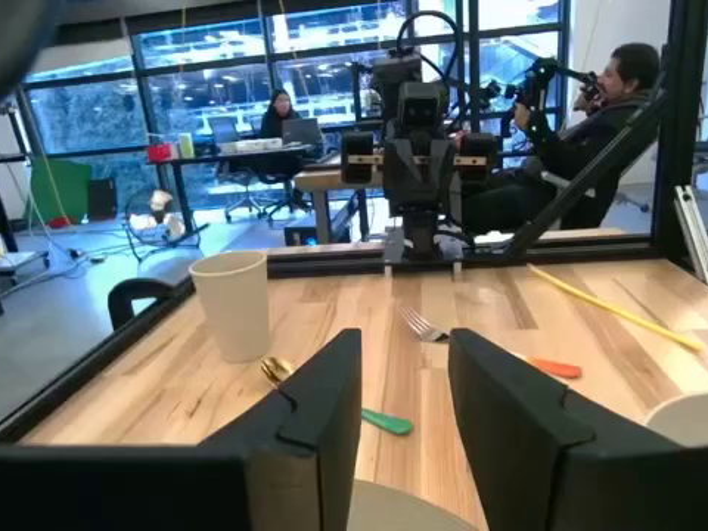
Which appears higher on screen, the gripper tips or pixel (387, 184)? Pixel (387, 184) is higher in the image.
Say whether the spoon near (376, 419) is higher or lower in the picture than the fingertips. In the picture, the spoon near (376, 419) appears lower than the fingertips.
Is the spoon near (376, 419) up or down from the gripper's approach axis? Move the gripper down.
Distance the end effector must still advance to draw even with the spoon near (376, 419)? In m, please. The spoon near (376, 419) is 0.244m ahead.
